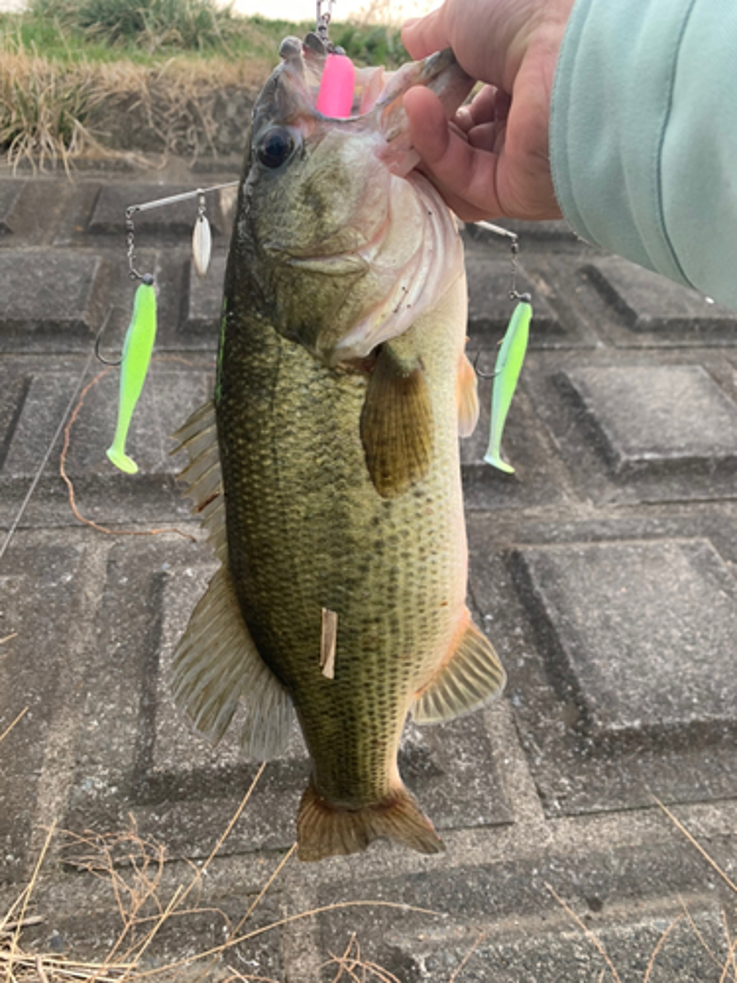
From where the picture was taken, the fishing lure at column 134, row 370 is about 0.49 meters away.
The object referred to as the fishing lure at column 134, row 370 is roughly 0.09 meters long.
